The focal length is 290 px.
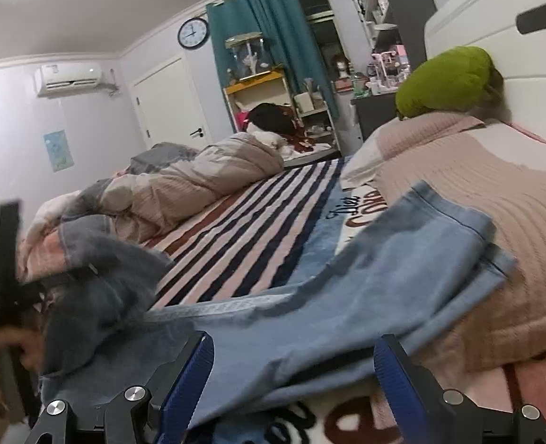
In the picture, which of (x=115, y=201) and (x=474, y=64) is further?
(x=115, y=201)

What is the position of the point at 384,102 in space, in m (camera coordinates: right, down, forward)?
(0.564, -0.639, 1.357)

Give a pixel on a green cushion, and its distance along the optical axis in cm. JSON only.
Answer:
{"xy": [449, 80], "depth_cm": 61.4}

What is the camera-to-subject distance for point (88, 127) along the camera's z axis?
2752mm

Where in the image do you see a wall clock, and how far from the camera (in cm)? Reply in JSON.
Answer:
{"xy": [192, 32], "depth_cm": 291.8}

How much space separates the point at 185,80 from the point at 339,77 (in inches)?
71.90

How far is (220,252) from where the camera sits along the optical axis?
2.270 feet

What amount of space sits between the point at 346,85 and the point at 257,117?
125.3 cm

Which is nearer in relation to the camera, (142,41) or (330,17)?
(330,17)

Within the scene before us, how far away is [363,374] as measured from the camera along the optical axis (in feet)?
0.635

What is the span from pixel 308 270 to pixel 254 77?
2.793 meters

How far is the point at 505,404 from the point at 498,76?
81.9cm

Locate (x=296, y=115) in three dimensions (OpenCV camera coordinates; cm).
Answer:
(22.4, -106.6, 277.4)

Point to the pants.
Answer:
[345,300]

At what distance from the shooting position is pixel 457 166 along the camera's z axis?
18.72 inches

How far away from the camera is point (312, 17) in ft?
8.700

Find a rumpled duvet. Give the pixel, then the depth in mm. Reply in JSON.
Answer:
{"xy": [183, 182], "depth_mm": 1107}

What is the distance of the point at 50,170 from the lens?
223.7 centimetres

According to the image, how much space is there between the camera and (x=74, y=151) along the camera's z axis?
2.541m

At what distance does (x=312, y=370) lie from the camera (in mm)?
215

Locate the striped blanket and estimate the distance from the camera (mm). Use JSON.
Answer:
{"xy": [250, 243], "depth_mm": 681}

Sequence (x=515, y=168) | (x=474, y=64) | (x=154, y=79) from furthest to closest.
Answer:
(x=154, y=79)
(x=474, y=64)
(x=515, y=168)
